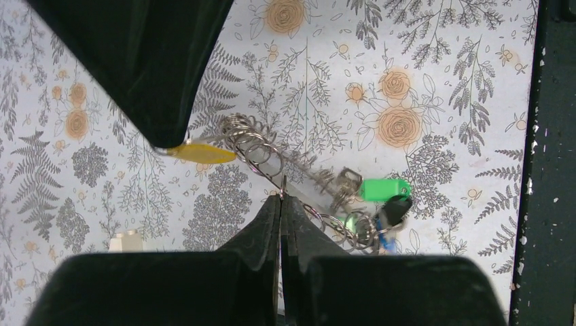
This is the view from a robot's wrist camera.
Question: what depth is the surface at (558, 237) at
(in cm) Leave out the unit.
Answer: 25.0

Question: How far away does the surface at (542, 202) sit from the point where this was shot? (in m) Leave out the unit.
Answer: 0.253

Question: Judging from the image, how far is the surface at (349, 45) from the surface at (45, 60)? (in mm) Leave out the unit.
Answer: 424

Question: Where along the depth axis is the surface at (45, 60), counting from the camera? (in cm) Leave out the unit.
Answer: 41.0

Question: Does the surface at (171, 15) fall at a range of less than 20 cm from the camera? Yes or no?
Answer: yes

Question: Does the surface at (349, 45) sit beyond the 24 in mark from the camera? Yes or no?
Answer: no

